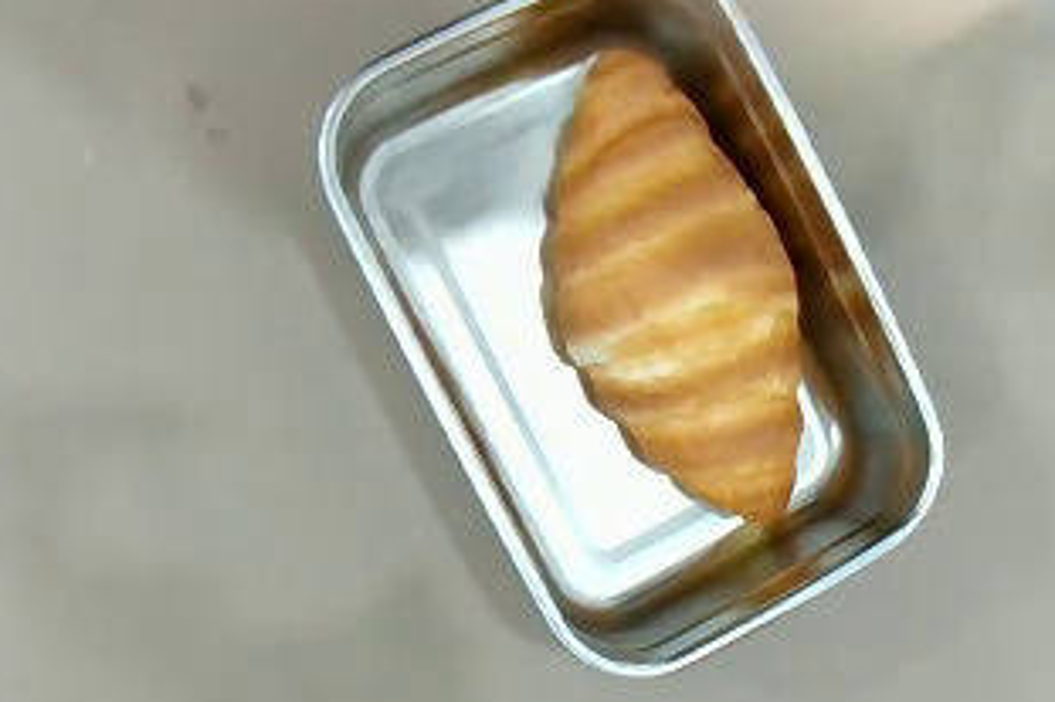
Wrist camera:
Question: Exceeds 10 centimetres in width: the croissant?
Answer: no

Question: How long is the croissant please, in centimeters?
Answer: roughly 11.7 centimetres

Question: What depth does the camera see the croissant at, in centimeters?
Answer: roughly 33.9 centimetres

